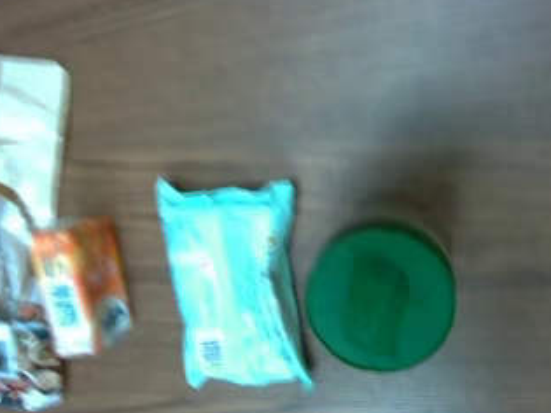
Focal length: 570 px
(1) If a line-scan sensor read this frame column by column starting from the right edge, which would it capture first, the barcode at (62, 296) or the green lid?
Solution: the green lid
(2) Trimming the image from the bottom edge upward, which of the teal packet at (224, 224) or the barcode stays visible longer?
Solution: the teal packet
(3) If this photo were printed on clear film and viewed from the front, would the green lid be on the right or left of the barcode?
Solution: right
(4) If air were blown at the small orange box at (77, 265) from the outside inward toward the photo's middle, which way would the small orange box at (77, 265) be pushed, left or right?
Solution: right
